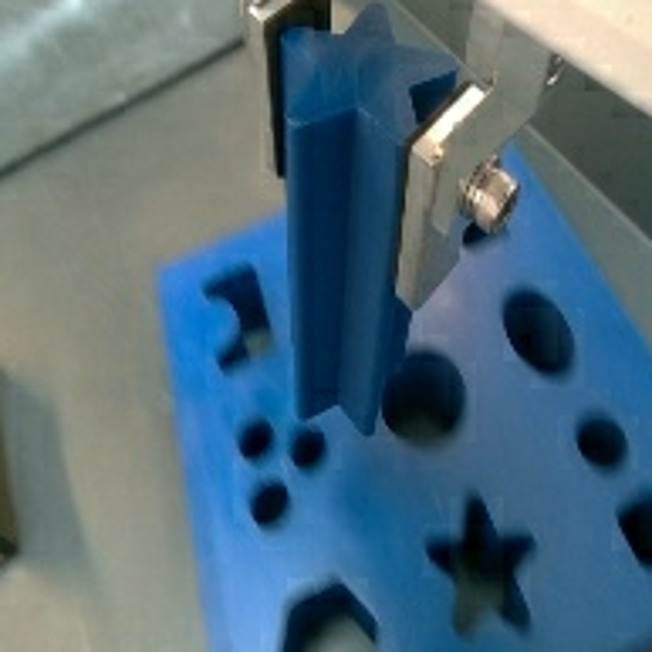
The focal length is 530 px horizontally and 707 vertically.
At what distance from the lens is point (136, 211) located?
0.416m

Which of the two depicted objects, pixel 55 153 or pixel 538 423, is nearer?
pixel 538 423

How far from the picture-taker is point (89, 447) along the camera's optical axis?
1.073 feet

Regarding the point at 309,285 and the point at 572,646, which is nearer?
the point at 309,285

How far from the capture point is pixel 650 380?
0.816 feet

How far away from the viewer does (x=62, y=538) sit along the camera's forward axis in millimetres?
303

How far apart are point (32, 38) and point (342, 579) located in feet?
1.433

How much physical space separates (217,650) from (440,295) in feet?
0.553

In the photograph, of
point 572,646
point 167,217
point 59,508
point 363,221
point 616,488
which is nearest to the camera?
point 363,221

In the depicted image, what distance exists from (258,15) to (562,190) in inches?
12.22

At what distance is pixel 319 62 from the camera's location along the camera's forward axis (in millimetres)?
122

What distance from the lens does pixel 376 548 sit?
0.230 metres

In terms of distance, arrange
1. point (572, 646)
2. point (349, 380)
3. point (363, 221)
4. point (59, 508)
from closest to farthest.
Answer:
point (363, 221) < point (349, 380) < point (572, 646) < point (59, 508)

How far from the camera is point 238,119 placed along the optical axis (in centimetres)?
45.1

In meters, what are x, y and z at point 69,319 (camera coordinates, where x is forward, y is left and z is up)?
(0.375, 0.182, 0.004)

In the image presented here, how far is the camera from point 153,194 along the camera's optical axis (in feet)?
1.385

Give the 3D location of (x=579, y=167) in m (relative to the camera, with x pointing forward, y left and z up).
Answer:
(0.378, -0.185, 0.087)

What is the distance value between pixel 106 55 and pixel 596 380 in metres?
0.441

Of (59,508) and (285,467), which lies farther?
(59,508)

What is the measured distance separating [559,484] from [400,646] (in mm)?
88

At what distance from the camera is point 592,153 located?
1.204 feet

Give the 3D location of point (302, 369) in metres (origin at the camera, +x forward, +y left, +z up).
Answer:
(0.170, 0.008, -0.010)
